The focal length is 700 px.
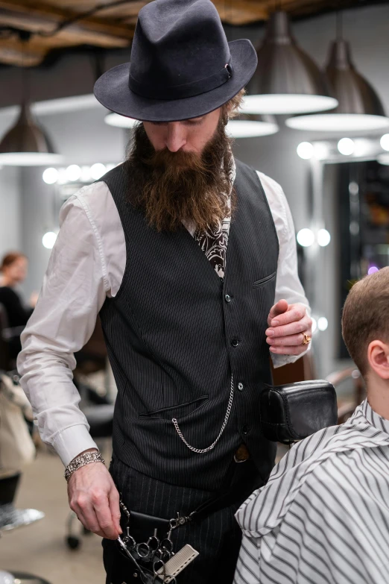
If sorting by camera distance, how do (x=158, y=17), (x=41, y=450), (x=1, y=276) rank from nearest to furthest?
(x=158, y=17) < (x=41, y=450) < (x=1, y=276)

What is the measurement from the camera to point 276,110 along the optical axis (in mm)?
3645

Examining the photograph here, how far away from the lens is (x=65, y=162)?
24.1 feet

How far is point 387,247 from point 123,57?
263 cm

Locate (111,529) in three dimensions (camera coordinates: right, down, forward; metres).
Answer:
(-0.15, 0.44, 1.31)

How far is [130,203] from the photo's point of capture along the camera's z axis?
1.49 meters

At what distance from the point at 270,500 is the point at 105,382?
5387mm

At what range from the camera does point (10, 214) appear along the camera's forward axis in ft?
26.8

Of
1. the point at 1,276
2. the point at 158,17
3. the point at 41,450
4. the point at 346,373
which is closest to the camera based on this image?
the point at 158,17

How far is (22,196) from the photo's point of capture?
26.5ft

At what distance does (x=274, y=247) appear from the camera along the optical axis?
5.34 ft

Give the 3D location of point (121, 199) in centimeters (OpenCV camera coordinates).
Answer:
(-15, -20, 150)

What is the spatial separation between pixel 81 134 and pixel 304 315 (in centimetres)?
609

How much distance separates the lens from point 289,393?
1.42m

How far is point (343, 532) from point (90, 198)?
819mm

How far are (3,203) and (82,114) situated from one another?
5.65ft

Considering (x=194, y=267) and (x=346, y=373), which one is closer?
(x=194, y=267)

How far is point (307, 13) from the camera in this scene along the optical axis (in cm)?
490

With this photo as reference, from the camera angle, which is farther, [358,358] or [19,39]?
[19,39]

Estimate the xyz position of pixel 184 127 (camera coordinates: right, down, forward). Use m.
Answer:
(-0.02, -0.33, 1.42)

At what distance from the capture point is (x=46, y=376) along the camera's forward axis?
4.65 ft

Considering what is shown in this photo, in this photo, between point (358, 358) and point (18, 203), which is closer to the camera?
point (358, 358)

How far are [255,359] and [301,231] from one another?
4119mm
